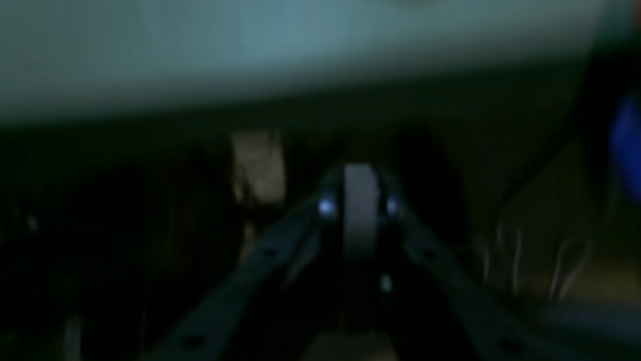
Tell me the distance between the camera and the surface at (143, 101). 7.7 in
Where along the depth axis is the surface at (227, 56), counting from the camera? 7.5 in
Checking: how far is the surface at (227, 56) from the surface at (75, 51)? 2.8 in
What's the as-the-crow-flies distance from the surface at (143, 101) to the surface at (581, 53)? 8.0 in
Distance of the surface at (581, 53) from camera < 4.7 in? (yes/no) no
